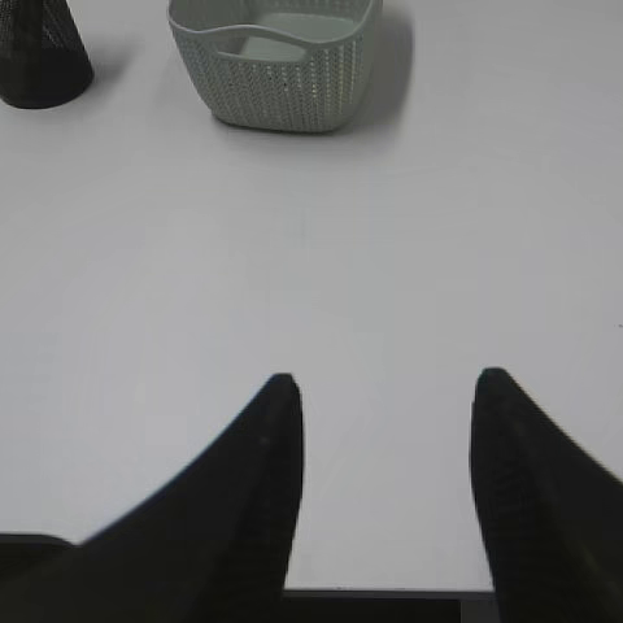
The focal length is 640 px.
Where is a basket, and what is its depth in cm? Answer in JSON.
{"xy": [271, 64], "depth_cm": 45.0}
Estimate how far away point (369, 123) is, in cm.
52.2
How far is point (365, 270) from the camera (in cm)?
42.9
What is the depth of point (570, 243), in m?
0.450
